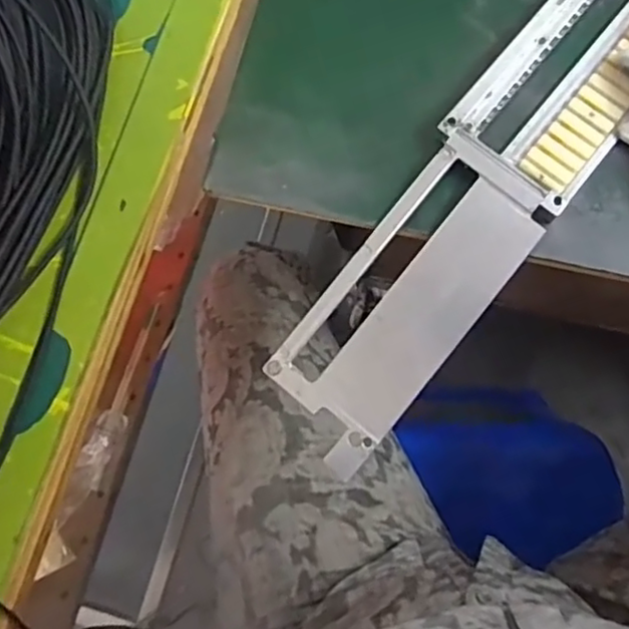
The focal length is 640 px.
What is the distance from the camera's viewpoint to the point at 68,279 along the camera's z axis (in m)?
0.422

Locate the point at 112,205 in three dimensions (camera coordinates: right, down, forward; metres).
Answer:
(-0.130, -0.074, 0.428)

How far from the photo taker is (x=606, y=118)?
401mm

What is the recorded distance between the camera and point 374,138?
426 mm

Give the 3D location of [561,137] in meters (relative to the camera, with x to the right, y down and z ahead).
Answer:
(0.167, -0.120, 0.402)

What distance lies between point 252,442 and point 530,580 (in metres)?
0.243

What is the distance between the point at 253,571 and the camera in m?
0.546

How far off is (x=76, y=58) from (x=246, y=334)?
0.933ft

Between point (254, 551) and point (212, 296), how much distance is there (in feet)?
0.793

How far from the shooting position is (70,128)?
428 millimetres

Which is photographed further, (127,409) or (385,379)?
(127,409)

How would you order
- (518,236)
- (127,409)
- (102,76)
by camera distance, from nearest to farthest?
(518,236) → (102,76) → (127,409)

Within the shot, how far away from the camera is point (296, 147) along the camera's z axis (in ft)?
1.409

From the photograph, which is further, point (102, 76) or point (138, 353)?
point (138, 353)

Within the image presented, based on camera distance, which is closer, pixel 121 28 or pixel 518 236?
pixel 518 236

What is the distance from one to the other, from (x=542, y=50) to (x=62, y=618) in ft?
2.422

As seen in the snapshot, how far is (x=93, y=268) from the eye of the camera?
424mm

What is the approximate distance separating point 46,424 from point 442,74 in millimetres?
340

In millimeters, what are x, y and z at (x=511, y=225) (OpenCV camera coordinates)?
(128, -59, 398)

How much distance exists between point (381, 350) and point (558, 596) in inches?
8.72

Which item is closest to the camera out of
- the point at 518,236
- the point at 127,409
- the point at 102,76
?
the point at 518,236

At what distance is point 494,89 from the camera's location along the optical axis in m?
0.411

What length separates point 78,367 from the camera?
1.362 feet
